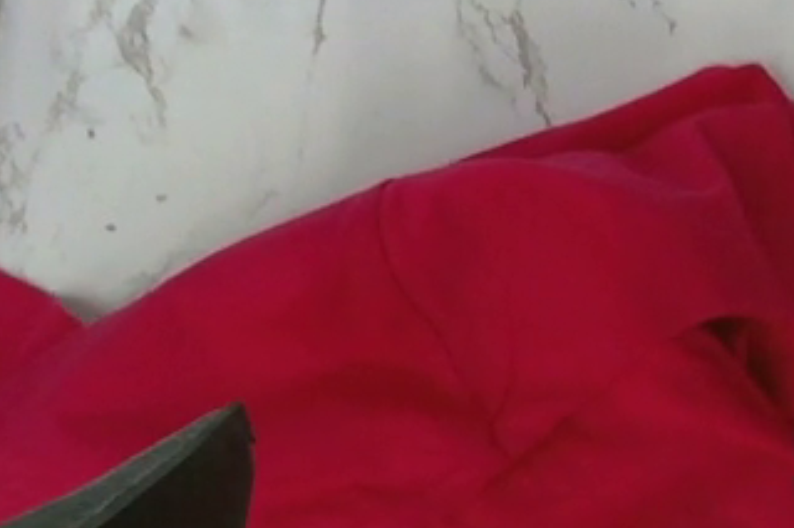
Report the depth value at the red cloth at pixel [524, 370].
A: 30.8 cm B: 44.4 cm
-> A
